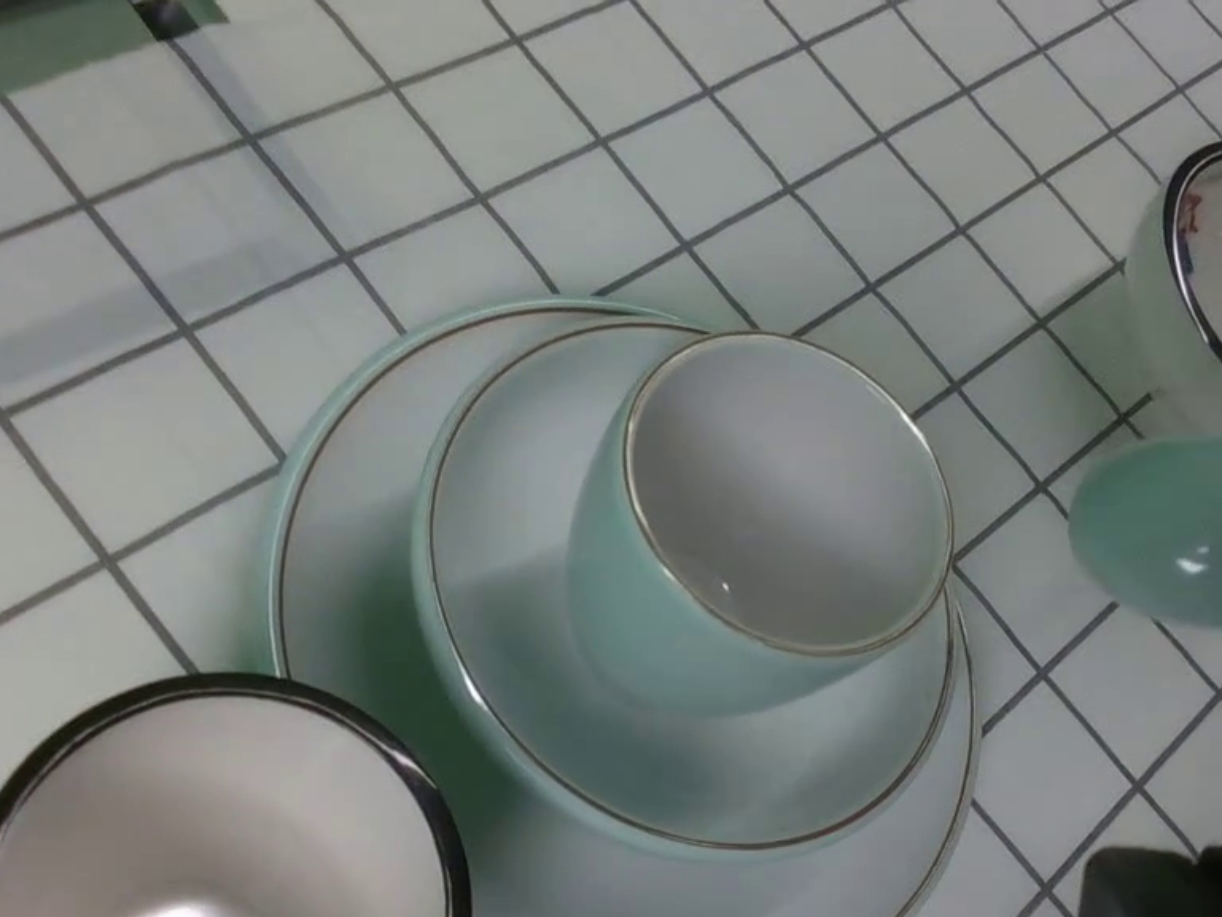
Is the cup at (759,546) too wide to fit in the gripper, which opens to 15 cm? Return JSON. Answer: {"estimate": false}
Given the location of the plate at (753,785), what camera-frame translation (left/right, up/down, forward/back) would bring the cup at (759,546) to it? In centimeters, please. Count right and up and forward as positive. Return JSON. Answer: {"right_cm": -0.2, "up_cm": -5.4, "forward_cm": -1.0}
